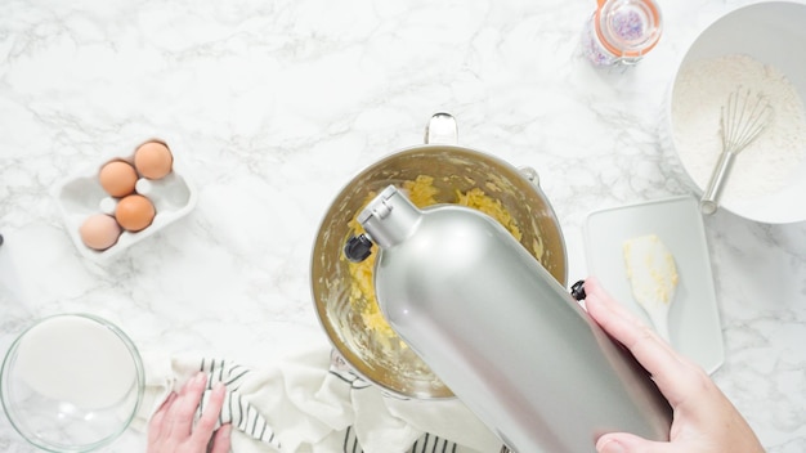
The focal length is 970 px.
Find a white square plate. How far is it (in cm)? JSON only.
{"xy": [688, 263], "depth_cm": 107.2}
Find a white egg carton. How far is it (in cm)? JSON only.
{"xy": [98, 201], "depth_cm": 104.1}
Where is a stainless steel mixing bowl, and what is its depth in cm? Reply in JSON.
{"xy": [447, 180], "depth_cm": 98.1}
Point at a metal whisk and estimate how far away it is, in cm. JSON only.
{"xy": [735, 138], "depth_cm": 104.5}
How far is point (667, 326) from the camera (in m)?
1.066
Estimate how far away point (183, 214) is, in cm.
102.2
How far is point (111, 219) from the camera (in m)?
1.011
